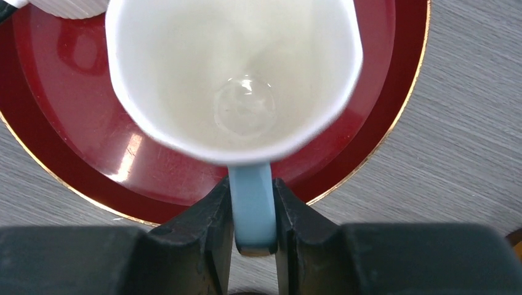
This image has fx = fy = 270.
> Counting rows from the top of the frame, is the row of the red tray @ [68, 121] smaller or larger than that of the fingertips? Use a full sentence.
The row number is smaller for the red tray @ [68, 121].
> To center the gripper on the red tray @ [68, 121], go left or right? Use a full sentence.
In this image, the red tray @ [68, 121] sits on the gripper's left.
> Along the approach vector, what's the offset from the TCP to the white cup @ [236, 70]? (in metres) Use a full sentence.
The forward offset of the white cup @ [236, 70] from the gripper's fingertips along the gripper's pointing direction is 0.017 m.
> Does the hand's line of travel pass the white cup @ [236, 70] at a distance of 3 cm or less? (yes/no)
No.
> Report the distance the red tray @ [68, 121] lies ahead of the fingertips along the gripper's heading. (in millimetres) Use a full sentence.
The axial distance from the jaws to the red tray @ [68, 121] is 60 mm.
